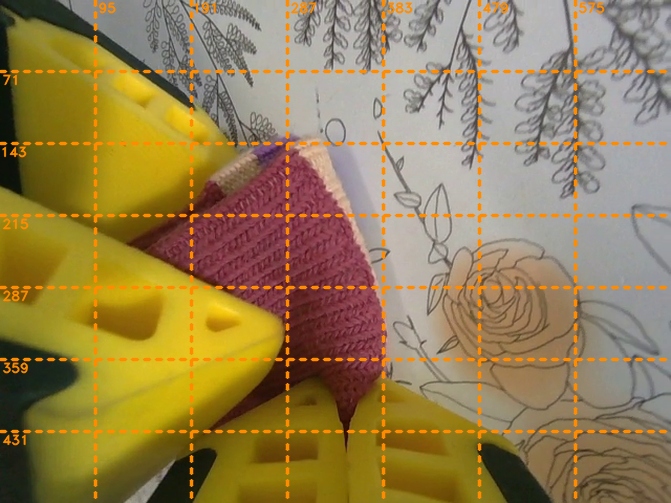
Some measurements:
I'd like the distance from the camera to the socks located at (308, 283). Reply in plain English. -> 0.085 meters or so.
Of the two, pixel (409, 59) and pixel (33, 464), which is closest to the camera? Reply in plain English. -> Looks like pixel (33, 464).
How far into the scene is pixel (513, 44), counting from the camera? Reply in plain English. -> It's 0.076 meters away.
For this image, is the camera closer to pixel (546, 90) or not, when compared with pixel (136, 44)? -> Yep.
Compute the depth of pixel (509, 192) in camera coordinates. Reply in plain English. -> It's about 0.079 meters away.
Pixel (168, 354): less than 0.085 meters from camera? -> Yep.
